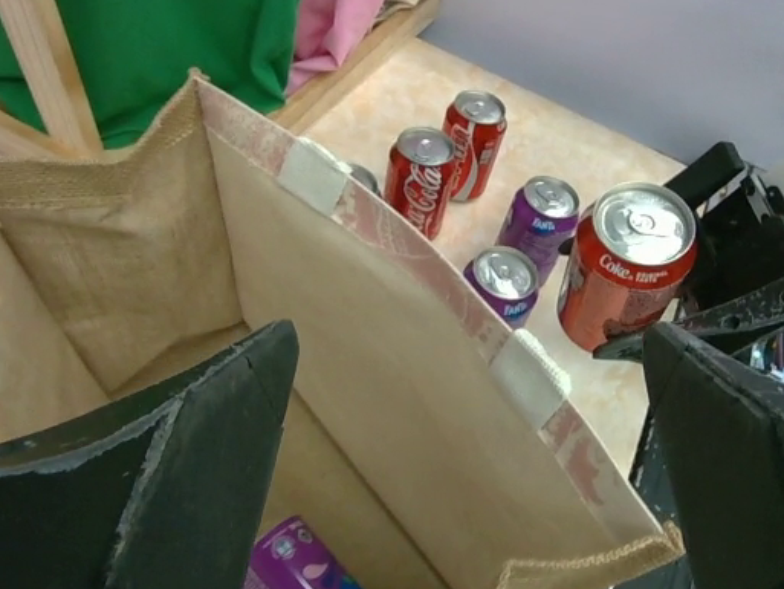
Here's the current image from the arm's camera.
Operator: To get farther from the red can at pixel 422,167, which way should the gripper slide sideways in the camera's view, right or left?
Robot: Right.
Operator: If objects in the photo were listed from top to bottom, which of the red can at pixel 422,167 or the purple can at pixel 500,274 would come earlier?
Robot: The red can.
